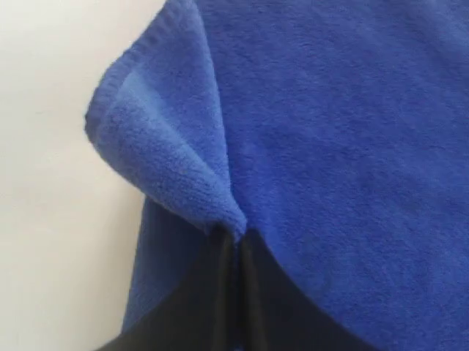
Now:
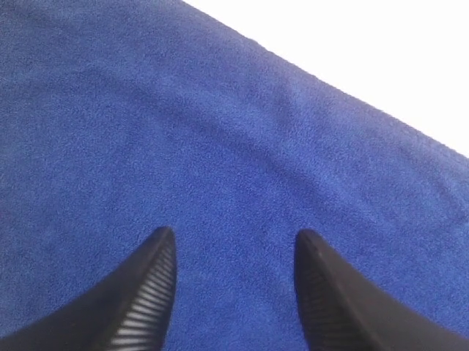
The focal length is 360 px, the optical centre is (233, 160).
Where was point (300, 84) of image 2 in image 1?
out of view
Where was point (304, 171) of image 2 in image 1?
out of view
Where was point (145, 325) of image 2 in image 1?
on the gripper
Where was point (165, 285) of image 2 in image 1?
on the gripper
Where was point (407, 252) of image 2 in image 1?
out of view
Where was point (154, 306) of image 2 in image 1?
on the gripper
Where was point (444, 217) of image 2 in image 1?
out of view
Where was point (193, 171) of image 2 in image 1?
out of view
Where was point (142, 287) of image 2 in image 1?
on the gripper
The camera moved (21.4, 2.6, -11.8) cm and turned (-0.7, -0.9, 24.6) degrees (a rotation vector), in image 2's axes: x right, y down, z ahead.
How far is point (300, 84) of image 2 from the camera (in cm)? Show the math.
In image 1: out of view, so can't triangulate
Estimated depth: about 21.6 cm
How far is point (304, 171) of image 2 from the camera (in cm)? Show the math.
In image 1: out of view, so can't triangulate
Estimated depth: about 20.5 cm
